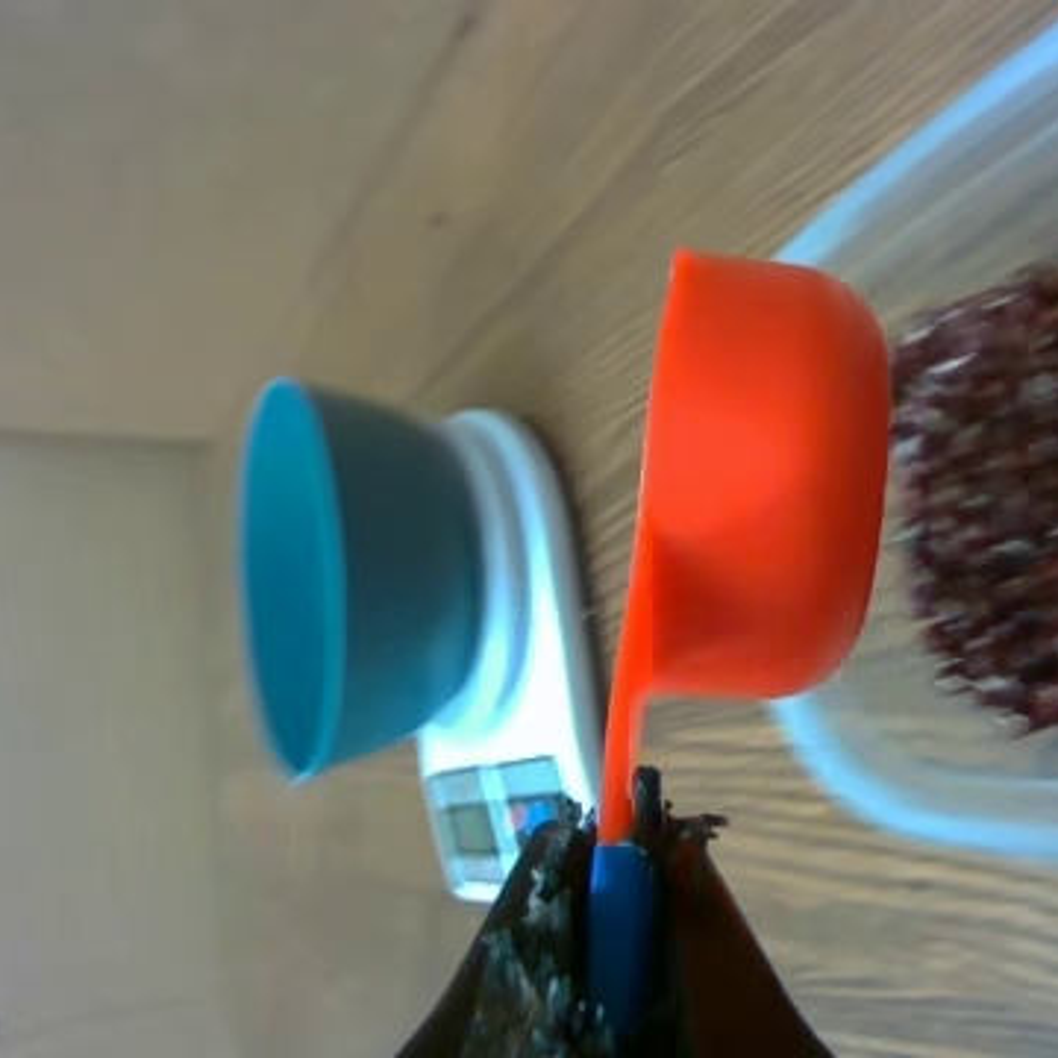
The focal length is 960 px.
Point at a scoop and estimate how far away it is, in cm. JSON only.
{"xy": [765, 401], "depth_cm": 10.8}
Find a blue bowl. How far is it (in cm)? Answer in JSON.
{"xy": [362, 559], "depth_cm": 33.7}
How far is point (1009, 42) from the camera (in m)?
0.228
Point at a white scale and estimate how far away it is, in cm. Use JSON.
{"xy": [512, 739], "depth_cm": 40.2}
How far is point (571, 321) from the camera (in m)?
0.404
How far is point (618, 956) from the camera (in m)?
0.069
